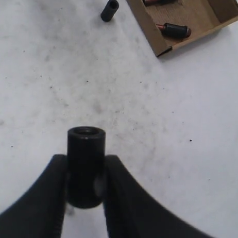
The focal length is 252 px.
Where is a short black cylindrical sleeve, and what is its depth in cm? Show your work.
Location: (85, 148)
Opposite edges: (86, 126), (86, 208)
Apparent size = 208 - 126 = 82 px
Actual size: about 3.6 cm
Depth = focal length * actual size / apparent size = 252 * 3.6 / 82 = 11.1 cm
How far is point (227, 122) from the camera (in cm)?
41.4
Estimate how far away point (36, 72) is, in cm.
35.3
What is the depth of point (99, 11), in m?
0.395
